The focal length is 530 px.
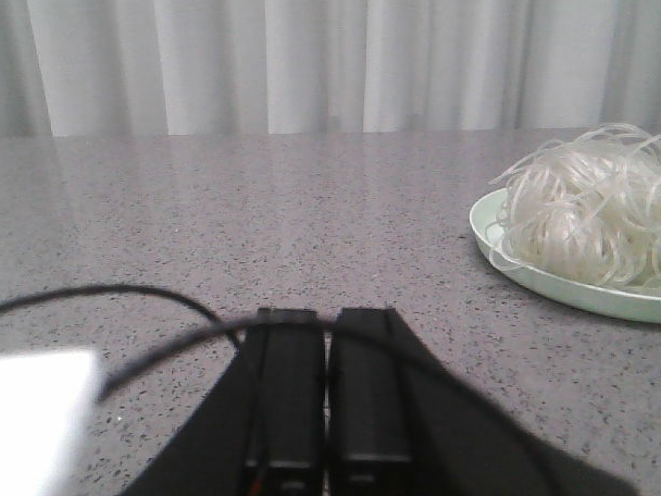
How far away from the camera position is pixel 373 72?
667 millimetres

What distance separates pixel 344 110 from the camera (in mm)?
724

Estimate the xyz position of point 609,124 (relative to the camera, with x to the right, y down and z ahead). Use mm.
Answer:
(367, -163, 702)

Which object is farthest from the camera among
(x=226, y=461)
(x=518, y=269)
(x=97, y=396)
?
(x=518, y=269)

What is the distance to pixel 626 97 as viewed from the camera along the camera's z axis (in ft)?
2.304

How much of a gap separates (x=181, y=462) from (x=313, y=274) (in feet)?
0.908

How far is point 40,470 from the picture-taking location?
0.203m

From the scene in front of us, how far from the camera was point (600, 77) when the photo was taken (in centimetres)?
67.0

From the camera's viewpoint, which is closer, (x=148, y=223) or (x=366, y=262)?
(x=366, y=262)

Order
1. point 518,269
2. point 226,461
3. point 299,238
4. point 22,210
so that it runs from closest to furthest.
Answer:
point 226,461 < point 518,269 < point 299,238 < point 22,210

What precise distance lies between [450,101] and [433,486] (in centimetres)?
69.1

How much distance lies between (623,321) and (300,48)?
1.706 ft

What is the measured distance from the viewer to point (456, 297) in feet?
1.016

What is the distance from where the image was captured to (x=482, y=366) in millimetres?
253

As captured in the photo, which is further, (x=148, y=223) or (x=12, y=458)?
(x=148, y=223)

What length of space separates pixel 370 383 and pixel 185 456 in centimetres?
3.5

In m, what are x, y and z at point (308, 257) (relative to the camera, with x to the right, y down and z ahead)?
(-0.015, 0.006, 0.364)

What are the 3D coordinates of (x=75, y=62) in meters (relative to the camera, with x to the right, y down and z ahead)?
(-0.326, -0.237, 0.676)

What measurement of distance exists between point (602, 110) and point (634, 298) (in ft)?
1.697

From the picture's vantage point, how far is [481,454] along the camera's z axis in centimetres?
6.8

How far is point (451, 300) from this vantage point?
1.008ft

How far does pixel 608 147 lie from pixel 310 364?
27.0cm

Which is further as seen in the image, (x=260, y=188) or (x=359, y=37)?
(x=359, y=37)
